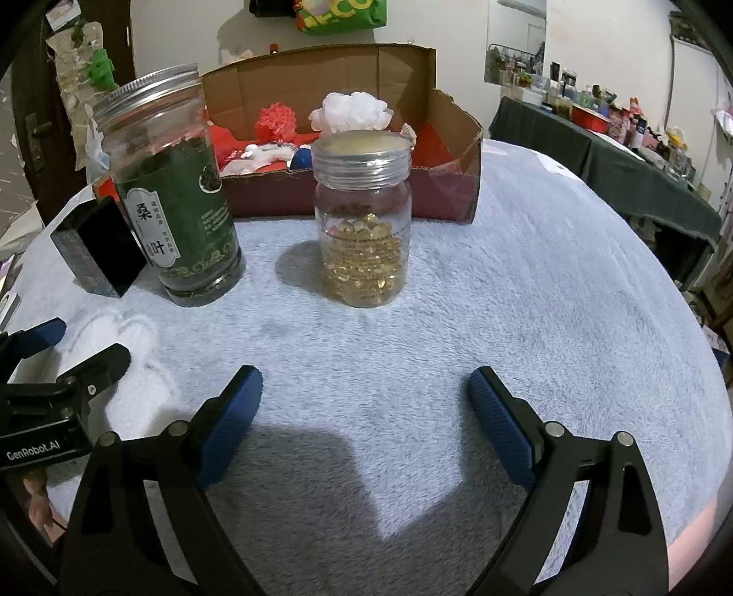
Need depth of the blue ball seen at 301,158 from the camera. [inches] 9.1 inches
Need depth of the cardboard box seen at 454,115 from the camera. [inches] 8.1 inches
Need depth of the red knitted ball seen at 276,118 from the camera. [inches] 11.7 inches
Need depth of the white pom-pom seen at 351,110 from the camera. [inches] 10.9 inches
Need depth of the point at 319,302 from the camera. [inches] 5.6 inches
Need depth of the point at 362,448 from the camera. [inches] 3.6 inches
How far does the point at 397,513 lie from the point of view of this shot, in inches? 2.9 inches
